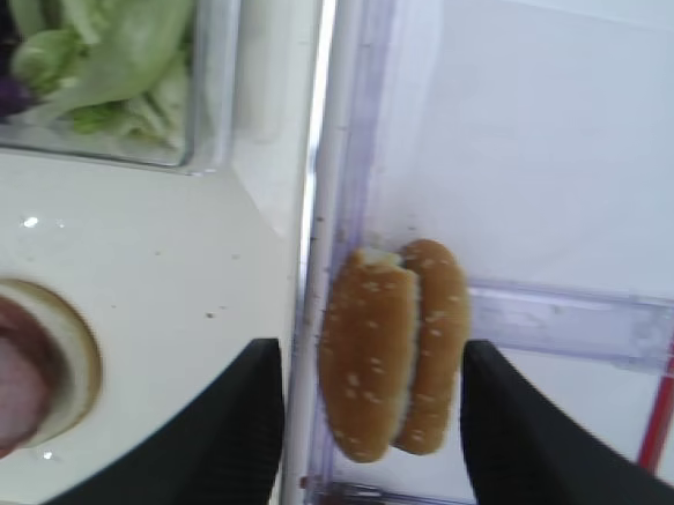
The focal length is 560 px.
Compared with the jaws, the red strip at pixel (653, 445) is off to the right.
In the wrist view, the vertical jog that puts the tool tip in line with the red strip at pixel (653, 445) is 13.6 cm down.
The remaining forward travel before the fingers are even with the red strip at pixel (653, 445) is 13.0 cm.
